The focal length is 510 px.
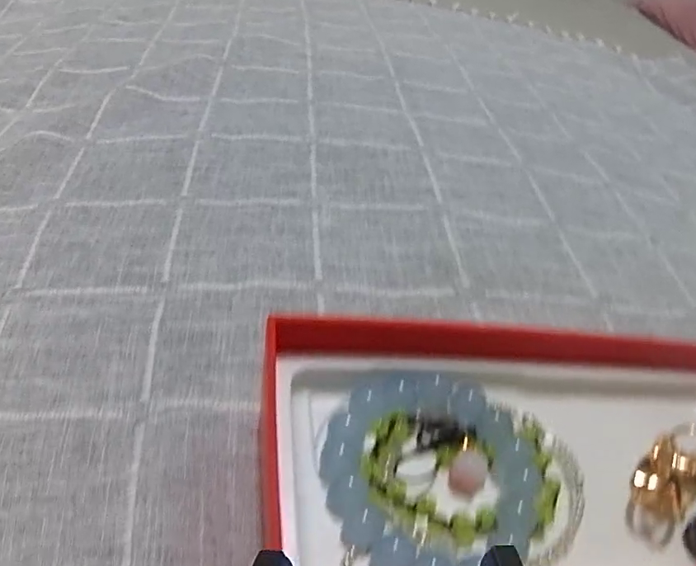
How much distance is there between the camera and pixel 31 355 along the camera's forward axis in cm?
22.0

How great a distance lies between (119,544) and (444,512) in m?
0.106

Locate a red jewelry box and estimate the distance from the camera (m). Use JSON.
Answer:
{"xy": [498, 337], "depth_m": 0.193}

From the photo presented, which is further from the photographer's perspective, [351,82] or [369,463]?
[351,82]

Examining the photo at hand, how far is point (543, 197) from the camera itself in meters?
0.374

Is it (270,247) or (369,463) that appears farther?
(270,247)

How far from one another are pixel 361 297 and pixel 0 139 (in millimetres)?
285

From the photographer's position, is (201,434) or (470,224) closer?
(201,434)

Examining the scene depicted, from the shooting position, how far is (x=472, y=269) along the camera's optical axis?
302 millimetres

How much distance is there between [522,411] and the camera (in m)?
0.186

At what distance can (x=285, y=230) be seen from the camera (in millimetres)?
304

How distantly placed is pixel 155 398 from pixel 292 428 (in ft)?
0.229

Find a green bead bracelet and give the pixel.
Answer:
[545, 494]

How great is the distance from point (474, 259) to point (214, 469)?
7.08 inches

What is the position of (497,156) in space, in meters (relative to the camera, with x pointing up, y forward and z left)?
(0.094, 0.411, -0.106)

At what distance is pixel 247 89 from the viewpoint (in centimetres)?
43.8

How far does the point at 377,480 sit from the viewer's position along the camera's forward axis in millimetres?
160

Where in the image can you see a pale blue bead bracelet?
(346,469)

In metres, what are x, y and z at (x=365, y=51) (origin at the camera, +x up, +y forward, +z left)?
(0.229, 0.546, -0.014)

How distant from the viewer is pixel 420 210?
1.105 feet
